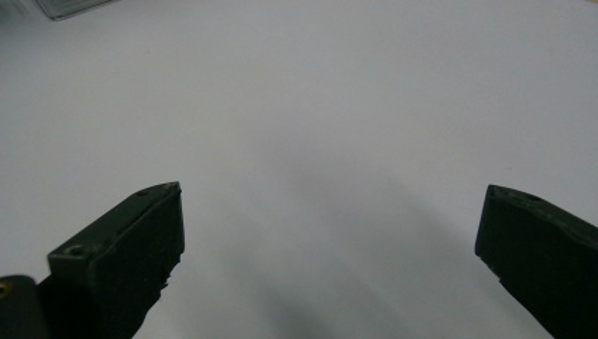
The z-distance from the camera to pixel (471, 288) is 131 millimeters.
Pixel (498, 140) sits 179 millimeters from the camera.
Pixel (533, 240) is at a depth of 71 millimeters.
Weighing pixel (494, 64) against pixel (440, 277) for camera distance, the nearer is pixel (440, 277).
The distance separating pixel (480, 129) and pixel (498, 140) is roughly 12 millimeters.
